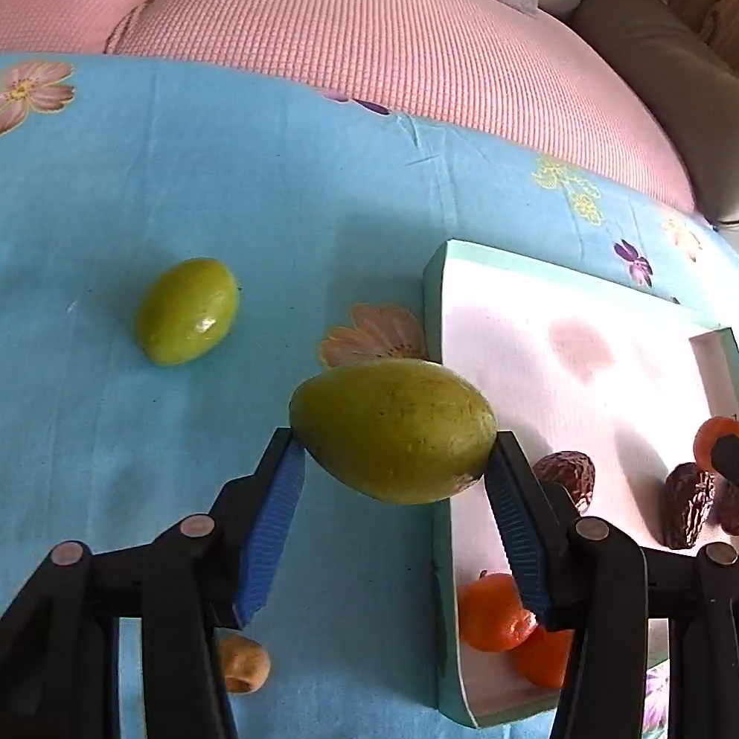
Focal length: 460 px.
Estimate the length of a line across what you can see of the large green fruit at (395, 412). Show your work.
Physical size ~ 3.6 cm
Endpoints: (366, 495), (414, 359)
Size in pixels = sqrt((414 - 366)**2 + (495 - 359)**2) = 144 px
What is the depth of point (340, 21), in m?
0.38
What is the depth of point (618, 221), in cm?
37.8
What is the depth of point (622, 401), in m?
0.27
